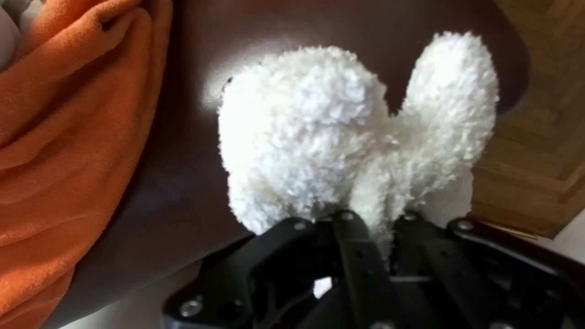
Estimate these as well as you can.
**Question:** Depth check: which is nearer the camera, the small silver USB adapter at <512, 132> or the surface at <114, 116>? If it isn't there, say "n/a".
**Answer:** n/a

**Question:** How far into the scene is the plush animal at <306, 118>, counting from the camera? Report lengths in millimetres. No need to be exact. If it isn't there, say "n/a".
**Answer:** 118 millimetres

